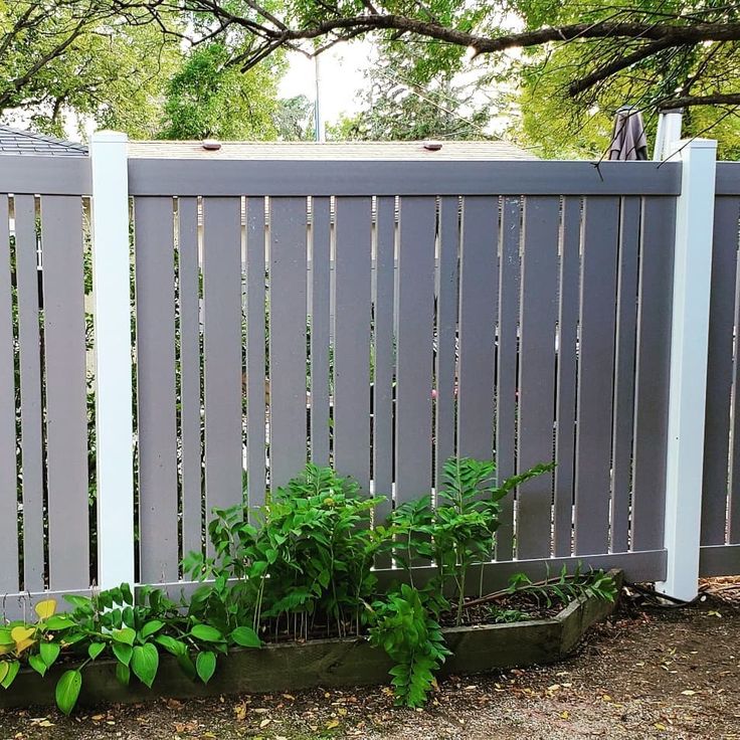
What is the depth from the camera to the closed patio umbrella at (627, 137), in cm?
392.6
